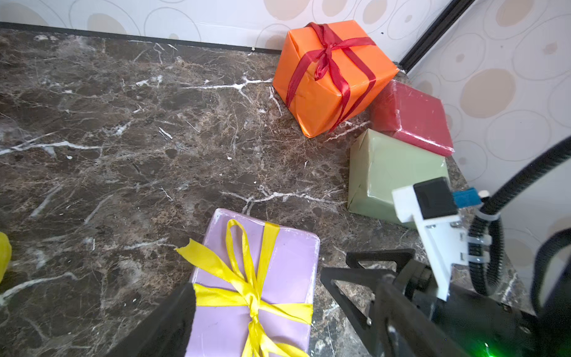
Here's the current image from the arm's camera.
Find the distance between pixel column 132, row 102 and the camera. 0.33 m
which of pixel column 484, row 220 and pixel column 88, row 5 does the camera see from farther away pixel column 88, row 5
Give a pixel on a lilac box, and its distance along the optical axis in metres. column 288, row 268, 0.23 m
